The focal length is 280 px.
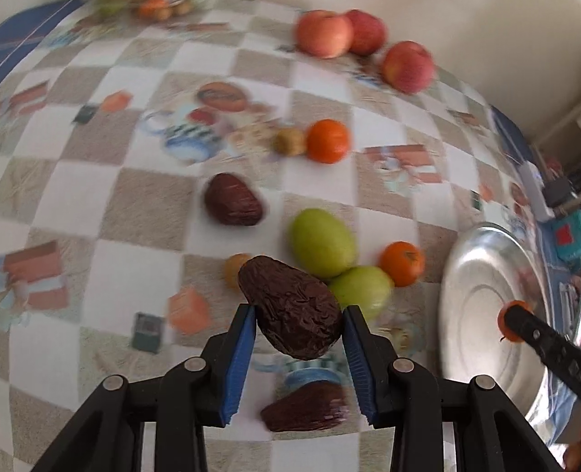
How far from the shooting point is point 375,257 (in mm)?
221

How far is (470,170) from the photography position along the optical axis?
0.306 metres

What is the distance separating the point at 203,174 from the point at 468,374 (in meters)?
0.298

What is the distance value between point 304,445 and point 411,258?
0.506ft

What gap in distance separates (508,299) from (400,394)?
0.303m

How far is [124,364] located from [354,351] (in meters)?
0.139

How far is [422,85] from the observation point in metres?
0.307

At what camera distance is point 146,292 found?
160 millimetres

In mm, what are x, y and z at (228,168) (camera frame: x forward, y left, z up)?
(211, 48, 52)

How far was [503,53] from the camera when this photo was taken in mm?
349

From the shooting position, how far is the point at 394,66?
11.86 inches

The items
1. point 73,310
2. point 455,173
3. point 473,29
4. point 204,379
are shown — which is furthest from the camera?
point 473,29

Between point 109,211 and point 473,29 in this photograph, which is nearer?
point 109,211

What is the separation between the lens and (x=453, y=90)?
39.4cm

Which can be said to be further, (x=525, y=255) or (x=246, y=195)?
(x=525, y=255)

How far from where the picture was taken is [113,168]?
0.181 metres

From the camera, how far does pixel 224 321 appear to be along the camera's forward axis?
0.555 feet

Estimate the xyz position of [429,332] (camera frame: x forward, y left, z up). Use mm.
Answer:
(211, -119, -83)

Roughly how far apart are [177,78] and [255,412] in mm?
289

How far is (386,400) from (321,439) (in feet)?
0.433

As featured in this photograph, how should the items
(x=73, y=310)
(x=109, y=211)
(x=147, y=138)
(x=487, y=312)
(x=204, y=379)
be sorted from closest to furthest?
(x=204, y=379), (x=73, y=310), (x=109, y=211), (x=147, y=138), (x=487, y=312)

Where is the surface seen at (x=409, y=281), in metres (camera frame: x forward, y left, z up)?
(0.195, -0.089, -0.034)

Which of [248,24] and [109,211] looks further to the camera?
[248,24]
